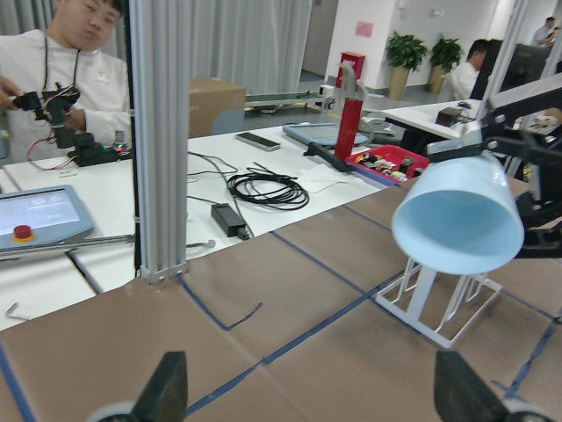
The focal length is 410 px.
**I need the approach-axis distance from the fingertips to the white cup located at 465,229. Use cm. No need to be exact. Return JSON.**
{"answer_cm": 23}

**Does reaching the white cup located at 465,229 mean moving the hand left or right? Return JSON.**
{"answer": "right"}

